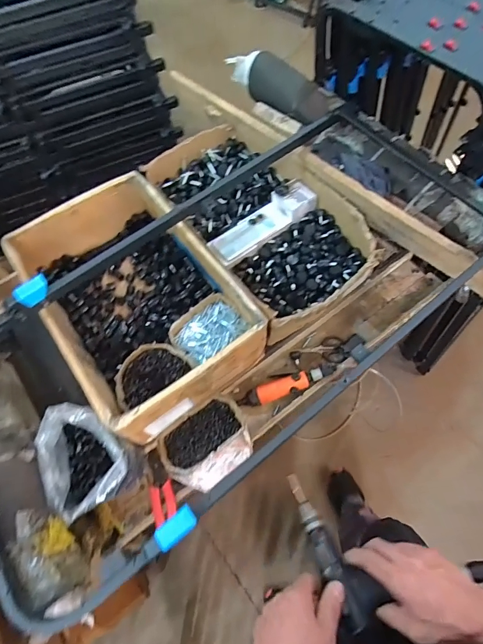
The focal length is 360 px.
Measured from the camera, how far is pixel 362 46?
1.034m

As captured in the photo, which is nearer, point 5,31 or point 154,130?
point 5,31

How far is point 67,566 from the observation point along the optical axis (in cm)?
55.9

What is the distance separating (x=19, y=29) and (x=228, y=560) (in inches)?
71.87

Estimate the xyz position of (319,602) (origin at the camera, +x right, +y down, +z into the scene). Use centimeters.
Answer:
(9.9, 35.6, 46.2)

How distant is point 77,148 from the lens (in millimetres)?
1430

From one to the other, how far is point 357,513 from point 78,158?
1646mm

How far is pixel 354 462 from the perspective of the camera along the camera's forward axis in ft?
4.615

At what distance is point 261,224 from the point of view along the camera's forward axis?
36.44 inches

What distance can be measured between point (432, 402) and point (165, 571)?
123.3 centimetres

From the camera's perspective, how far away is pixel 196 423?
0.773m

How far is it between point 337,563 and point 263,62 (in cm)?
122.0

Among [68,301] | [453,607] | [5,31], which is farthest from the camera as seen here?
[5,31]

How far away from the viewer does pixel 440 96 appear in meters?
1.548

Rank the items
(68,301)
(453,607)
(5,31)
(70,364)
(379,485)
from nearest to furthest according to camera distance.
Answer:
(453,607) < (70,364) < (68,301) < (5,31) < (379,485)

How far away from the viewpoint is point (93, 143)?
1.447 m

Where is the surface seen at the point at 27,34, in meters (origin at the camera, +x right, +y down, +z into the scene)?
(-0.654, -0.880, 1.115)

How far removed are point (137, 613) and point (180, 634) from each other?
6.21 inches

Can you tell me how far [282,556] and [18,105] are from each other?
1.792 meters

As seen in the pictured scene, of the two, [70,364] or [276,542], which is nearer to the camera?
[70,364]

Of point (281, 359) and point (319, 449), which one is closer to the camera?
point (281, 359)

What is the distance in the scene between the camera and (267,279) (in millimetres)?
895

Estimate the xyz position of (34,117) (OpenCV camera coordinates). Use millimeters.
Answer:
(-730, -720, 1287)
